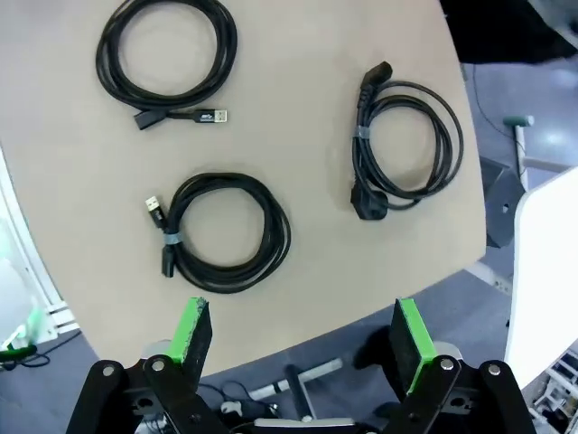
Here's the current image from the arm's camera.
In terms of depth, which comes first from the camera: the surface at (196,361) or the surface at (494,175)? -> The surface at (196,361)
Find the distance between the surface at (174,230) and the camera. In centimeters, please. No need to be exact. -> 33 centimetres
Would the surface at (60,406) be farther from the viewpoint than the surface at (32,209)? (yes/no) -> Yes
The surface at (417,376) is how far from the camera? In centimeters, please. No need to be exact. -> 10 centimetres
From the camera, how far is the surface at (263,255)? In centimeters, please. No need to be exact. -> 37 centimetres
